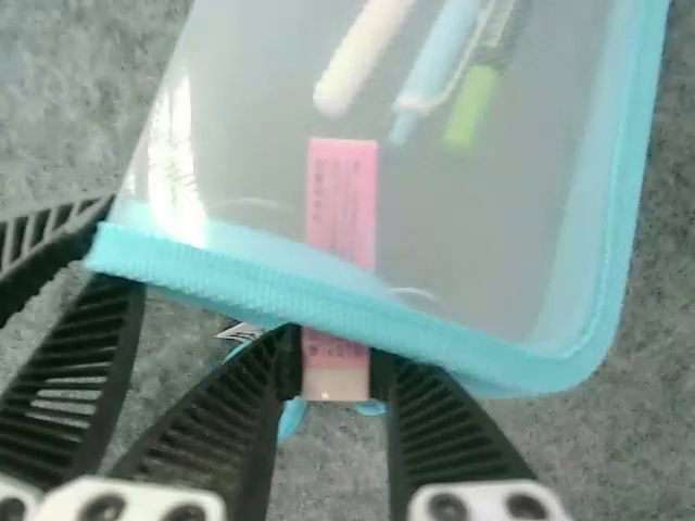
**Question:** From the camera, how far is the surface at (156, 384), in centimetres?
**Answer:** about 23.3 cm

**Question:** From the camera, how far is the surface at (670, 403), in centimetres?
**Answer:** about 22.7 cm

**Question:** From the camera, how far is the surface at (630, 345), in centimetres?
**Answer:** about 22.3 cm

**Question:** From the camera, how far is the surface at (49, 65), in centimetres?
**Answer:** about 21.2 cm

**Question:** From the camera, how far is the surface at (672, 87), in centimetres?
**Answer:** about 20.1 cm

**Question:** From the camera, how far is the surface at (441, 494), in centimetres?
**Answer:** about 7.6 cm

